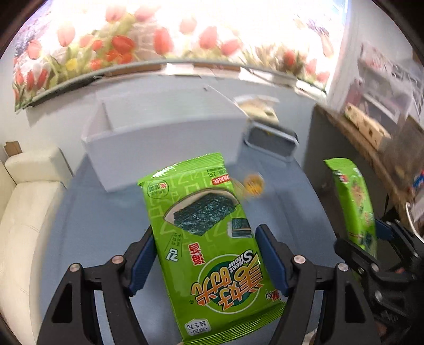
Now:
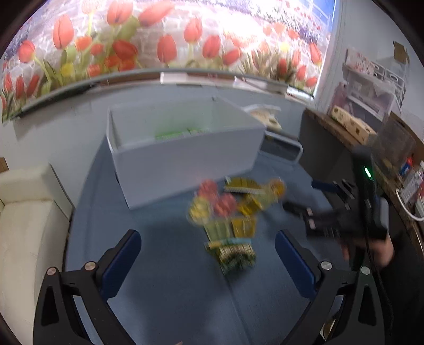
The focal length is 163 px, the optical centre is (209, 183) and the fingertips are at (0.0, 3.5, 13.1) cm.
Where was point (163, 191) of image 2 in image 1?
[136, 176]
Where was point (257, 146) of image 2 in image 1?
[238, 137]
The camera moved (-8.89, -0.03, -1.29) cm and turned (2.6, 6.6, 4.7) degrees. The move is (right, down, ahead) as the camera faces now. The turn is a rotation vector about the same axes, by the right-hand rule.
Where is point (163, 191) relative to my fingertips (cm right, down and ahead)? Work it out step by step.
In image 1: (136, 176)
Lens distortion: too large to triangulate
Depth: about 27.6 cm
Right of the camera: about -8.0 cm
Down from the camera: about 1.3 cm
From the fingertips = (right, down, depth) - fingertips = (-8.0, 1.3, 27.6) - (0.0, 3.5, 13.1) = (-8.0, -2.2, 14.5) cm
If I closed now, would that point be between the fingertips? no
